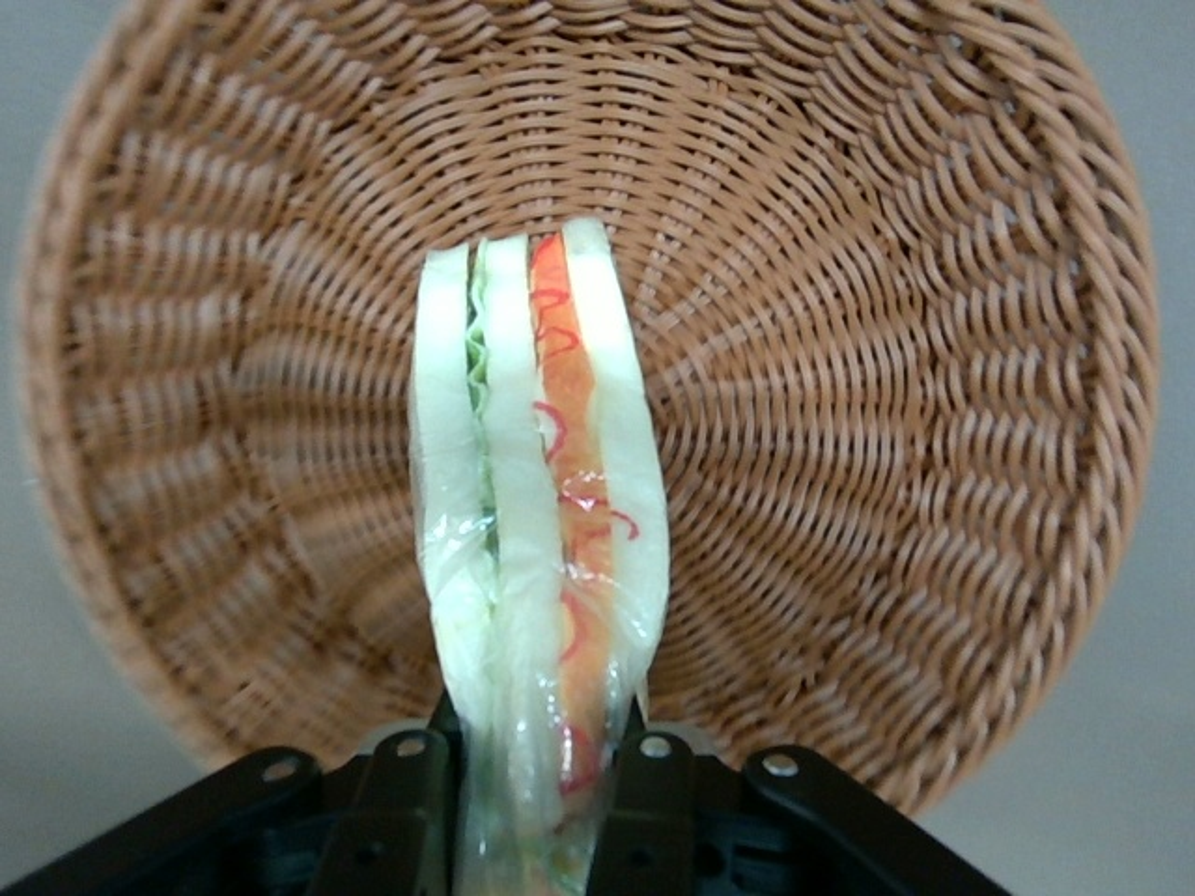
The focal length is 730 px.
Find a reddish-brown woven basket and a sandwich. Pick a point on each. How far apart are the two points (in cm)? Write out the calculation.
Reddish-brown woven basket: pixel (897, 374), depth ≈ 22.0 cm
Sandwich: pixel (542, 542), depth ≈ 14.6 cm
Difference in the image plane ≈ 11.0 cm
Depth difference = 22.0 − 14.6 = 7.4 cm
Distance = √(difference in the image plane² + depth difference²) = √(11.0² + 7.4²) = 13.3 cm
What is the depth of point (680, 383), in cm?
22.6
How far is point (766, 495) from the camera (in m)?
0.23
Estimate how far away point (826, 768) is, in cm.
10.9
